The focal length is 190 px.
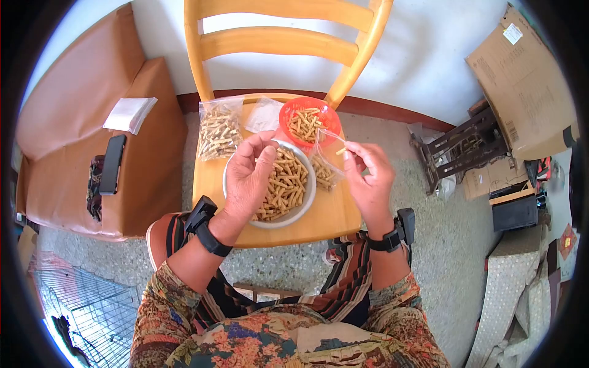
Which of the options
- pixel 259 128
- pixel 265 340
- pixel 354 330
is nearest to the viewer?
pixel 265 340

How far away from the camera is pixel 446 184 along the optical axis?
1078mm

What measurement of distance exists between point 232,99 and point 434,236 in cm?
136.7

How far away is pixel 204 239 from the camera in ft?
0.809

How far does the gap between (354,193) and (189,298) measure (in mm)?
323

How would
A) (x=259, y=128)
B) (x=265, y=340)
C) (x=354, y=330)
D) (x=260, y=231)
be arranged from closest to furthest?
(x=265, y=340) → (x=354, y=330) → (x=260, y=231) → (x=259, y=128)

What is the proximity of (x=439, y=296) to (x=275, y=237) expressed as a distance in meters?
1.379

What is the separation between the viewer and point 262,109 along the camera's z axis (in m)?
0.505

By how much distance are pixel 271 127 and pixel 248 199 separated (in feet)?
0.948

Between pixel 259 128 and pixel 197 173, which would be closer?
pixel 197 173

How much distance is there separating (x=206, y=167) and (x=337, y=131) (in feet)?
1.145

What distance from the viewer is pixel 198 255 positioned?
0.242 meters

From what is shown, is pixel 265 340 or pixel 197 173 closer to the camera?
pixel 265 340

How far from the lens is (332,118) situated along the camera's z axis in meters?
0.503

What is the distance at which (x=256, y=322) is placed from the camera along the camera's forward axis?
10.25 inches

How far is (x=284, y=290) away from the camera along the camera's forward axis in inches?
29.69

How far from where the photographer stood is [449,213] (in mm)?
1097

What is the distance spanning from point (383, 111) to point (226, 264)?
1.238m

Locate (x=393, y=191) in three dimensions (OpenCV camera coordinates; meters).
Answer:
(0.562, 0.036, 1.013)

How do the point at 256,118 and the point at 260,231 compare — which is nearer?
the point at 260,231

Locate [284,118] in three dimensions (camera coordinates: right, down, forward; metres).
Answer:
(-0.035, -0.178, 0.481)

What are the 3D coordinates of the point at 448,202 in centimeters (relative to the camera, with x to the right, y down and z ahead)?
(117.3, 13.0, 111.8)

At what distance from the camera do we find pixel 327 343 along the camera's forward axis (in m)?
0.207
